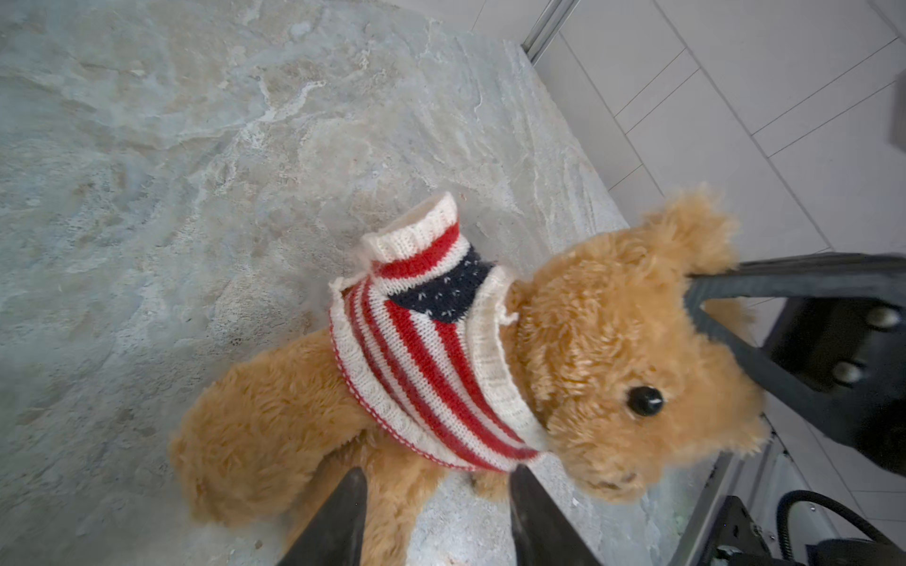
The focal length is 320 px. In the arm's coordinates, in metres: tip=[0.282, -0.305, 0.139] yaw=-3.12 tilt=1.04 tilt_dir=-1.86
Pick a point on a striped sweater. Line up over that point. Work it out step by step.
Striped sweater: at (420, 313)
Going straight down, the gripper lands at: (337, 485)
Offset right in the picture ≈ -0.001 m
Offset up in the picture ≈ 0.058 m
Picture right, in the arm's axes = (cos(yaw), sin(yaw)) = (cos(-3.12), sin(-3.12)) = (-1.000, -0.022)
Picture up, in the arm's axes = (-sin(yaw), cos(yaw)) = (0.022, -1.000)
Move = offset right × picture right + offset up × picture up = -0.001 × (-1.000, -0.022) + 0.058 × (0.022, -1.000) = (0.002, -0.058) m
New position = tip + move = (0.282, -0.305) + (0.002, -0.058) = (0.284, -0.363) m
Distance to move = √(0.002² + (-0.058)²) = 0.058 m
Already lined up (within 0.02 m)? 0.058 ≥ 0.02, so no
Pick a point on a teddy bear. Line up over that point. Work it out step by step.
Teddy bear: at (467, 368)
Going straight down, the gripper lands at: (337, 485)
Offset right in the picture ≈ 0.020 m
Offset up in the picture ≈ 0.039 m
Picture right, in the arm's axes = (cos(yaw), sin(yaw)) = (cos(-3.12), sin(-3.12)) = (-1.000, -0.022)
Picture up, in the arm's axes = (-sin(yaw), cos(yaw)) = (0.022, -1.000)
Move = offset right × picture right + offset up × picture up = 0.020 × (-1.000, -0.022) + 0.039 × (0.022, -1.000) = (-0.019, -0.039) m
New position = tip + move = (0.282, -0.305) + (-0.019, -0.039) = (0.263, -0.344) m
Distance to move = √((-0.019)² + (-0.039)²) = 0.043 m
Already lined up (within 0.02 m)? 0.043 ≥ 0.02, so no
